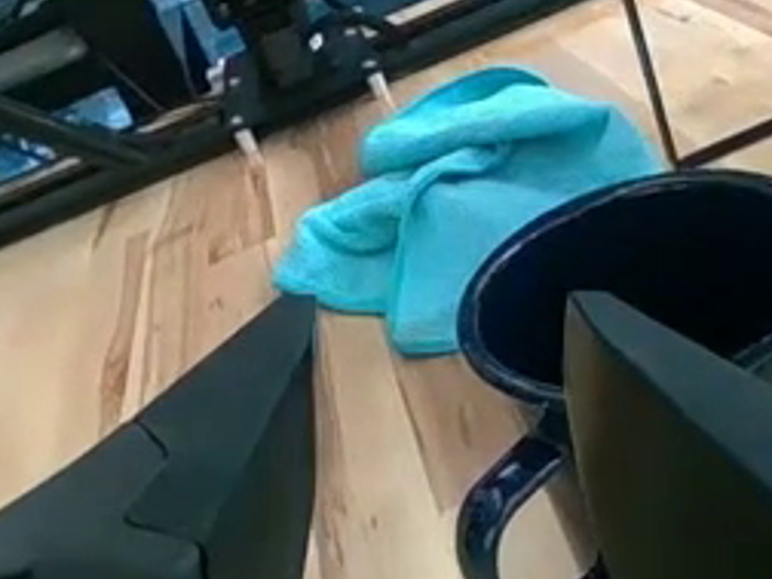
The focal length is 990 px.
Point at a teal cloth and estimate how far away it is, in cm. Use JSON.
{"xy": [500, 145], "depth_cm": 52.8}
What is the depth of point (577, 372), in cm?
10.0
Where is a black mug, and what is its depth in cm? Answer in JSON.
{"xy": [712, 243], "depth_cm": 29.8}
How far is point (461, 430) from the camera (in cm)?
37.9
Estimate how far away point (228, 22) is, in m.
0.728
